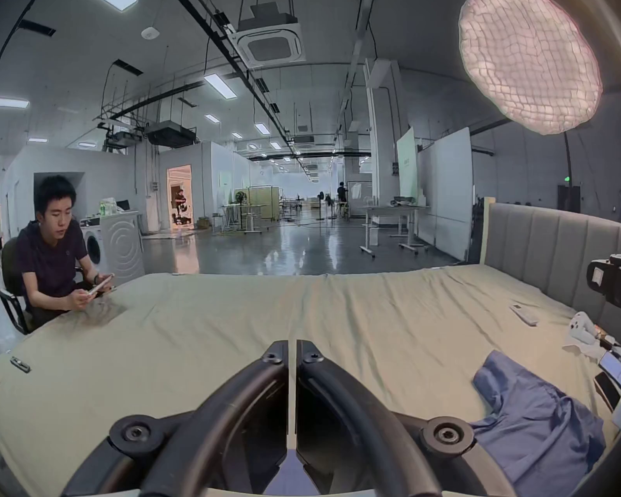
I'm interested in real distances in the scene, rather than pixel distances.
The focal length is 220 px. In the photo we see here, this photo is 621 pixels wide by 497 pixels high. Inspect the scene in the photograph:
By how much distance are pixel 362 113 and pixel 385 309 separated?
23.767 feet

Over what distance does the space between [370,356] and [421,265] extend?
2552mm

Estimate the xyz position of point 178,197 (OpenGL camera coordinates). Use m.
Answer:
(-4.408, 1.705, -6.415)

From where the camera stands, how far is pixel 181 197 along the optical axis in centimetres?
641.1

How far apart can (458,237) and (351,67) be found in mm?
4568

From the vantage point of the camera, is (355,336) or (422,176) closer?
(355,336)

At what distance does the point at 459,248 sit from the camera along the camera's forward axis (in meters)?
2.623

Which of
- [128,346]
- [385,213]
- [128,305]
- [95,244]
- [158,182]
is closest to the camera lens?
[128,346]

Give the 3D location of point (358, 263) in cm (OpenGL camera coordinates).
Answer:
(64.5, -20.1, -290.7)

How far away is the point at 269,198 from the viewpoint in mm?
6709

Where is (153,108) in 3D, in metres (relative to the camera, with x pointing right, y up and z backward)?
(-4.930, 4.552, -4.936)

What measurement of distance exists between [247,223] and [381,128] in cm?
449.9

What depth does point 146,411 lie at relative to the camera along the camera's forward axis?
0.262 metres

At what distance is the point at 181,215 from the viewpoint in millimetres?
6541

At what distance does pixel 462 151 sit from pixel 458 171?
0.288 metres

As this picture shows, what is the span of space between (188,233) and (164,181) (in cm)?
243.6

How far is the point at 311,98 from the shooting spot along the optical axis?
6.268m

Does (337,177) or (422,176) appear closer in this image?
(422,176)

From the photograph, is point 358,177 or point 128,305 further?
point 358,177

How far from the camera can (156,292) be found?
0.812 m

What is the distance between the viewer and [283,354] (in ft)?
0.293

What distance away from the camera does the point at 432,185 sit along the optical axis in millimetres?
3354

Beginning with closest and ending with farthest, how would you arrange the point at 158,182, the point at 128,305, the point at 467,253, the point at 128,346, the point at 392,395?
the point at 392,395, the point at 128,346, the point at 128,305, the point at 467,253, the point at 158,182
